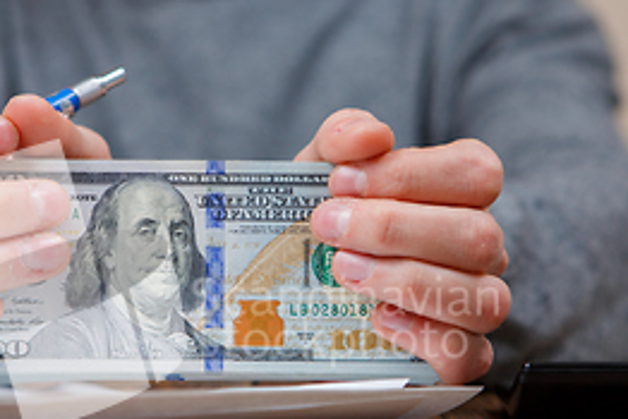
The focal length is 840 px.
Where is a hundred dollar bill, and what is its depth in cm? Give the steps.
Position in the image: (185, 283)
Edges: (3, 293), (372, 302)
Size in the image = sqrt((372 - 3)^2 + (302 - 293)^2) = 369 px
Actual size: about 12.5 cm
Depth = focal length * actual size / size in the image = 840 * 12.5 / 369 = 28.5 cm
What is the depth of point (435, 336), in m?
0.280
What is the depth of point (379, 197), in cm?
27.6
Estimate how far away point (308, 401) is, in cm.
23.5
